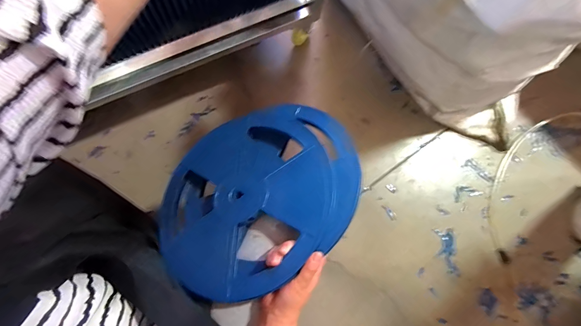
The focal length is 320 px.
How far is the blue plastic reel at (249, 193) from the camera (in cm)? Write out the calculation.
Endpoints: (162, 200), (359, 200)
Real span ≈ 33.8 cm
Span in pixels = 359 − 162 = 197 px
Depth = focal length × real span ÷ span in pixels = 320 × 33.8 ÷ 197 = 54.9 cm
